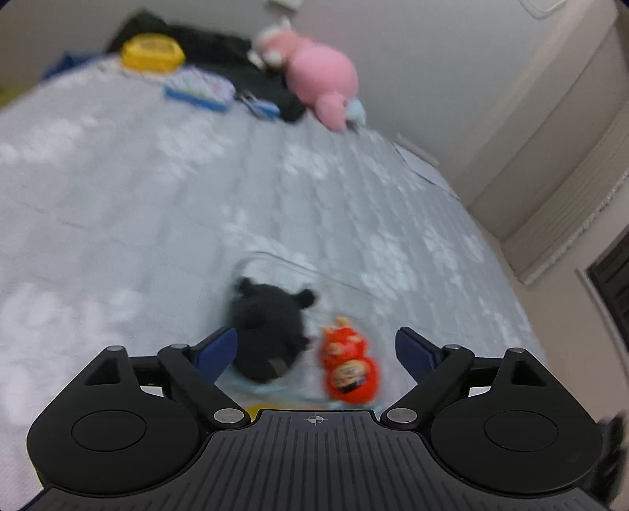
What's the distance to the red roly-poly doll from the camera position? 10.6 in.
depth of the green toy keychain No green toy keychain in this image.
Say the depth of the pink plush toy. 30.8 in.
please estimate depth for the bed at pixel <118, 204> 11.1 in.
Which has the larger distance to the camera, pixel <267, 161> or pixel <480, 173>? Pixel <480, 173>.
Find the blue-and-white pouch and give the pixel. <201, 89>
